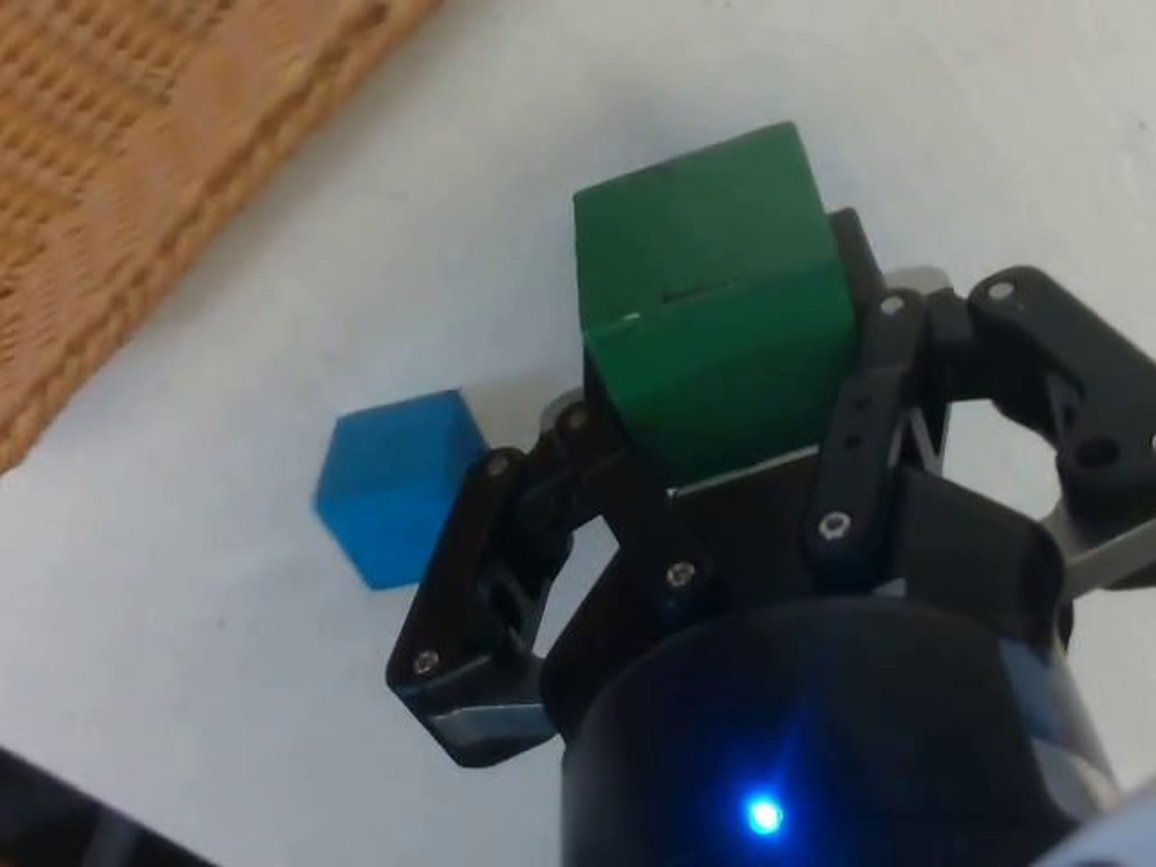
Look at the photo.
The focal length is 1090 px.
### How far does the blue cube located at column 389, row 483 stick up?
50 millimetres

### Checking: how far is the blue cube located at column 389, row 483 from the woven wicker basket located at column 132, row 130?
134 millimetres

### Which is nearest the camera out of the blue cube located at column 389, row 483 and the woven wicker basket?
the woven wicker basket

